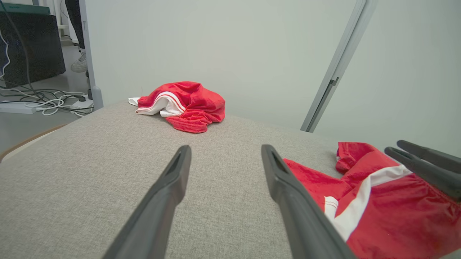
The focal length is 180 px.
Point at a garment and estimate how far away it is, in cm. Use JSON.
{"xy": [189, 105], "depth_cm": 38.4}
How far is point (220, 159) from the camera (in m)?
0.305
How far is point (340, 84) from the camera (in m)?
0.723
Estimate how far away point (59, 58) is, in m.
1.497
